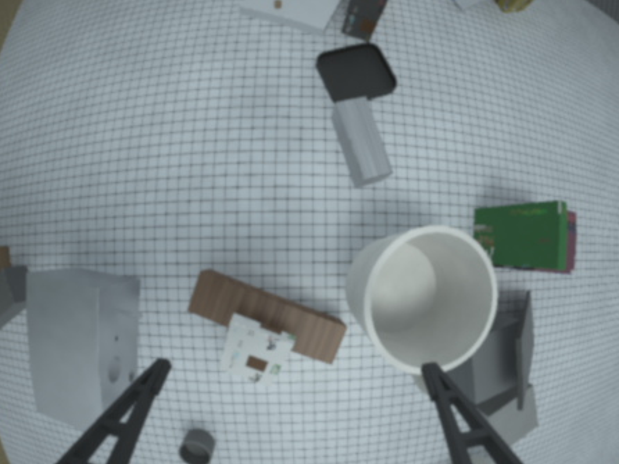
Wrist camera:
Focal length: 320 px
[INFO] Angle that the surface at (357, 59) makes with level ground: 0°
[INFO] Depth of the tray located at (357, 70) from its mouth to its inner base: 0.8 cm
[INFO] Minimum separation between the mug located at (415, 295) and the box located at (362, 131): 4.7 cm
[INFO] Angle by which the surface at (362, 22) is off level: 90°
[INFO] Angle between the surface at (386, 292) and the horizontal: 0°
